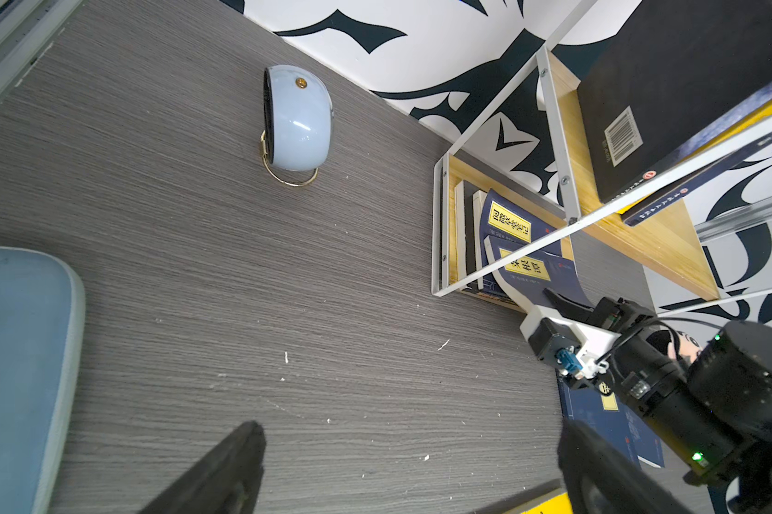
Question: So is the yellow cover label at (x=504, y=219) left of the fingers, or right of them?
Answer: right

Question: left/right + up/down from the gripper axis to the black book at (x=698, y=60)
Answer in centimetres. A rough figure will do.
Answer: 20 cm right; 11 cm up

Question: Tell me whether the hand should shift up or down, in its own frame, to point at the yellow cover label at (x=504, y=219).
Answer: down

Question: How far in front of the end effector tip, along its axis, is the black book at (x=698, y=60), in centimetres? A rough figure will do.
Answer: ~18 cm

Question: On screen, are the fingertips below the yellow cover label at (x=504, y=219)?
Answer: yes

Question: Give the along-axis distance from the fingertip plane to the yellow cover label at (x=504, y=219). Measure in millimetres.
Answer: ~331 mm

